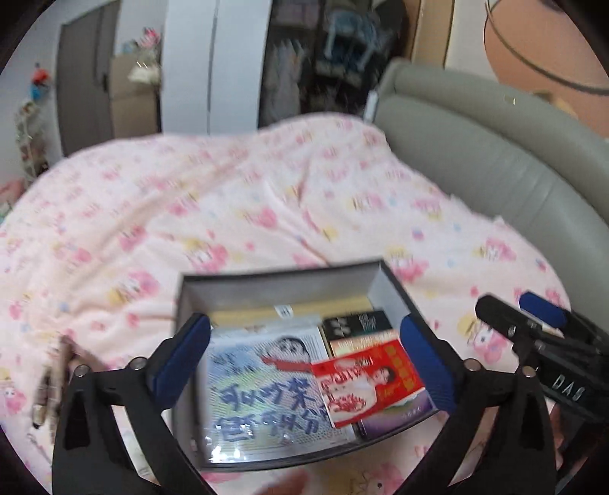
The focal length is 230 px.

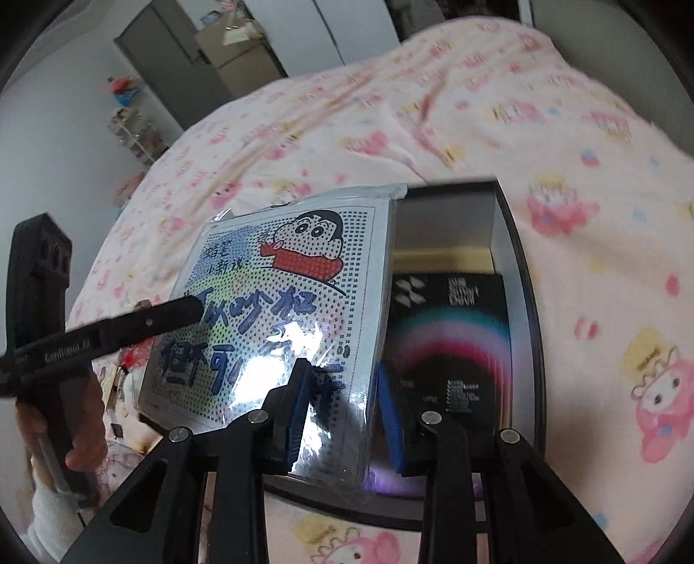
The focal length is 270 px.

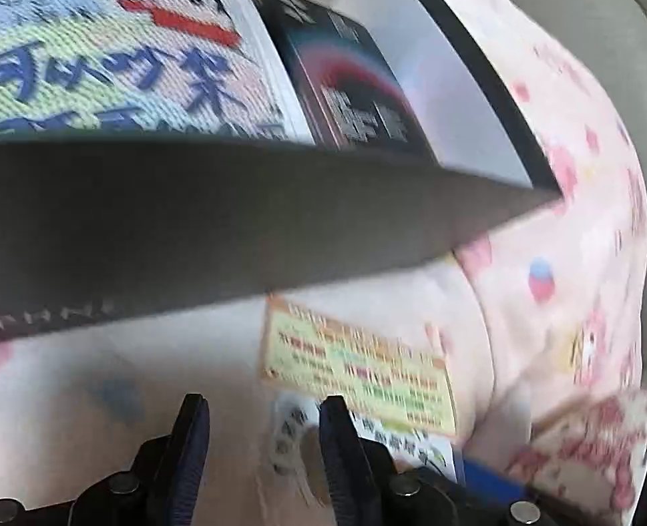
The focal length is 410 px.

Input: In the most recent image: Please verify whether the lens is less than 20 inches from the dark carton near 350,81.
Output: yep
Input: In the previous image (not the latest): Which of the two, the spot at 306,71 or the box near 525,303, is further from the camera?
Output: the spot at 306,71
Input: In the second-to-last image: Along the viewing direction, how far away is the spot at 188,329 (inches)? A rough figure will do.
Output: 6 inches
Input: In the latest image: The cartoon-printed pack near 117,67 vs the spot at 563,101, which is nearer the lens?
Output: the cartoon-printed pack near 117,67
